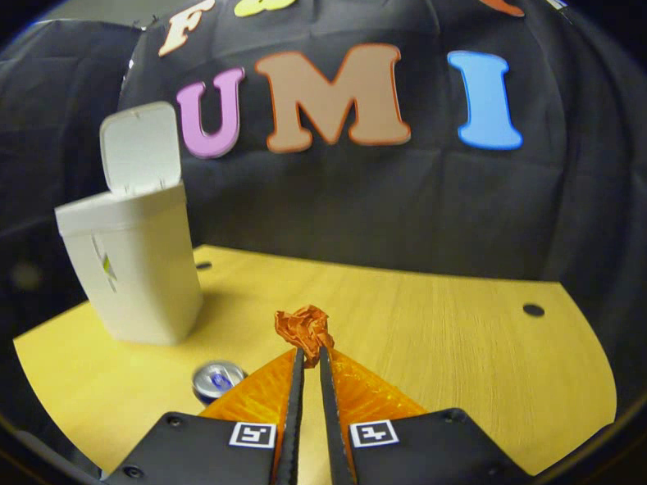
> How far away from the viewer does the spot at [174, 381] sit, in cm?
30.1 cm
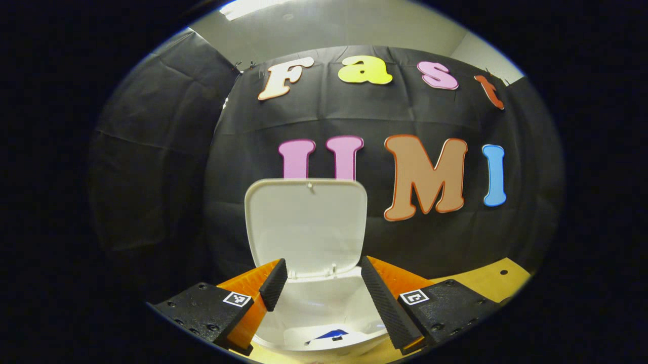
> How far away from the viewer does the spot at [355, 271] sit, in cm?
25.6 cm
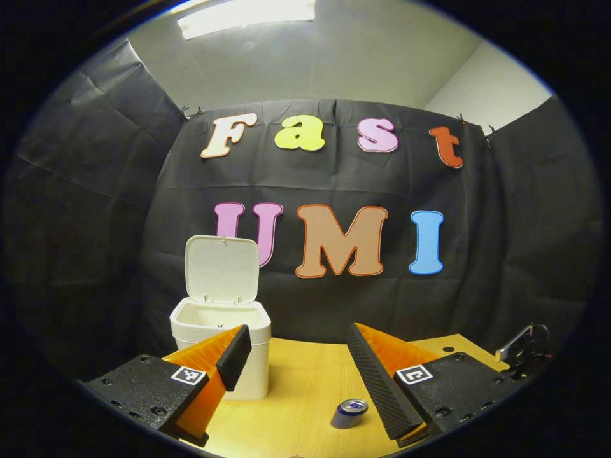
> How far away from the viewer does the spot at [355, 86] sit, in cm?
151.0 cm
